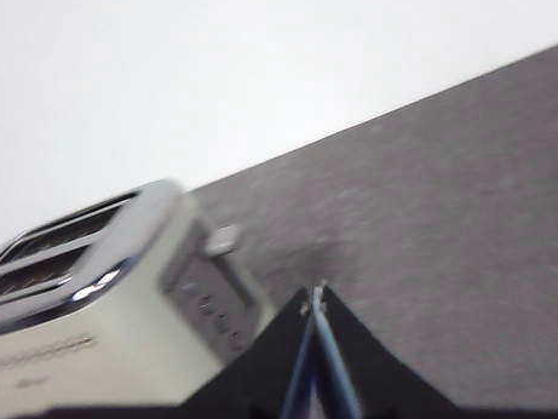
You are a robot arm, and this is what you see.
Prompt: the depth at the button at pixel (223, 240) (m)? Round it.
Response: The depth is 0.43 meters.

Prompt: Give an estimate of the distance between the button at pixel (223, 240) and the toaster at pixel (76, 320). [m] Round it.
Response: Close to 0.12 meters.

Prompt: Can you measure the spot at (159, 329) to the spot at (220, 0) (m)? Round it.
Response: I'd say 0.53 meters.

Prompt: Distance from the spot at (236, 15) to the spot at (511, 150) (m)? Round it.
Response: Straight line: 0.43 meters.

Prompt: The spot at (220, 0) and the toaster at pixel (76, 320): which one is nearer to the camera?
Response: The closer one is the toaster at pixel (76, 320).

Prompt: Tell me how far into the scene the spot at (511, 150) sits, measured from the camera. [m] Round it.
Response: The spot at (511, 150) sits about 0.56 meters away.

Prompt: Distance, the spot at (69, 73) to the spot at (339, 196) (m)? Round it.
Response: Around 0.50 meters, point to point.

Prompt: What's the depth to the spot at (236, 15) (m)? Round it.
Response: Somewhere near 0.77 meters.

